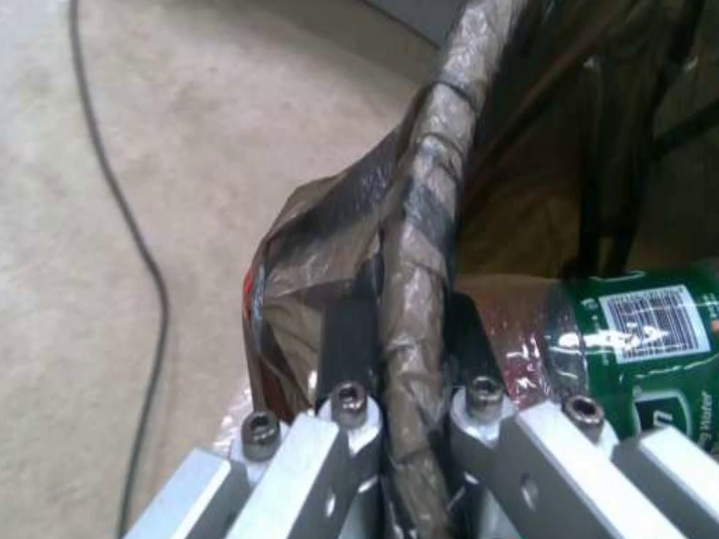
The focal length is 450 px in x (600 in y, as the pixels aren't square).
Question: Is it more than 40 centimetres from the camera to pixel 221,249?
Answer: Yes

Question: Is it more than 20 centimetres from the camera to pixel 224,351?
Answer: Yes

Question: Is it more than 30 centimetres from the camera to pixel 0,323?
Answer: Yes

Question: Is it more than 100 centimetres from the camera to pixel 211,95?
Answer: No

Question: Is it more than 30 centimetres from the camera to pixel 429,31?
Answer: Yes

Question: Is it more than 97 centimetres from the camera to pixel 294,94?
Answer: No

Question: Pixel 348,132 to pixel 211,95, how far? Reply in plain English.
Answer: Straight-line distance, pixel 348,132 to pixel 211,95: 19.2 centimetres.

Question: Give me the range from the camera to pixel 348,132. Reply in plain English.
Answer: From the viewpoint of this photo, pixel 348,132 is 61.7 centimetres away.

